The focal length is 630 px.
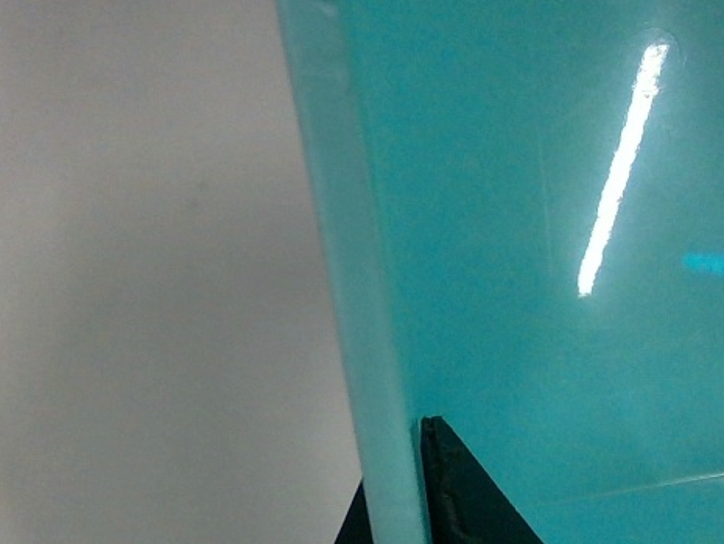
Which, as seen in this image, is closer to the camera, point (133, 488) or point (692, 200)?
point (692, 200)

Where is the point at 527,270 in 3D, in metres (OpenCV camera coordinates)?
(0.039, 0.000, 0.149)

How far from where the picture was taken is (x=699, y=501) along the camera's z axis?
16.0 cm

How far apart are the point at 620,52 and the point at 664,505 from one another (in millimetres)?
113

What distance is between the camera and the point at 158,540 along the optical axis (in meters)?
0.230

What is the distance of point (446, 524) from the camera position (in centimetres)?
7.7

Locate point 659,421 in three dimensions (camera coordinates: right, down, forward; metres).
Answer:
(0.075, 0.038, 0.158)

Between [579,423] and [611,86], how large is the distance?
81 millimetres

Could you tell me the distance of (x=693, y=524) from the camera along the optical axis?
158 mm

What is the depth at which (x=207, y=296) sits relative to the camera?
8.95 inches

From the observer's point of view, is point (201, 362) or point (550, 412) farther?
point (201, 362)

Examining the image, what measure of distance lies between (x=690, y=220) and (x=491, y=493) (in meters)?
0.104

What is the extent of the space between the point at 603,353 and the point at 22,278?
0.637 ft

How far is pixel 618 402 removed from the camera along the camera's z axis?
0.513ft

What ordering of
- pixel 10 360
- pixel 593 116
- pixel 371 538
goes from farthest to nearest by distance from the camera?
pixel 10 360
pixel 593 116
pixel 371 538

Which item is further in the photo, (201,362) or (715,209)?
(201,362)

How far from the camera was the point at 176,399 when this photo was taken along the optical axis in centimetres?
22.8

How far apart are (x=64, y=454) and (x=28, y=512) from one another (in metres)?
0.026

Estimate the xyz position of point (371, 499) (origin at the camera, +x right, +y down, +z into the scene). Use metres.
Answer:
(0.001, 0.028, 0.076)

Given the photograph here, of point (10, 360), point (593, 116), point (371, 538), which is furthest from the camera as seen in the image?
point (10, 360)

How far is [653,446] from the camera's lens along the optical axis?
15.9 centimetres

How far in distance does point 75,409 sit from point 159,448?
34 millimetres

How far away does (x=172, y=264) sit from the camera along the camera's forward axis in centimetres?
22.6
